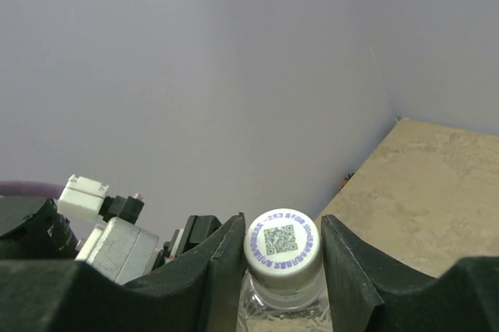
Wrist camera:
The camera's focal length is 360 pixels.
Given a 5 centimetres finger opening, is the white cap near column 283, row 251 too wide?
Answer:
no
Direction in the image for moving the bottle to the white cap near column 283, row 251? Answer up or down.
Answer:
up
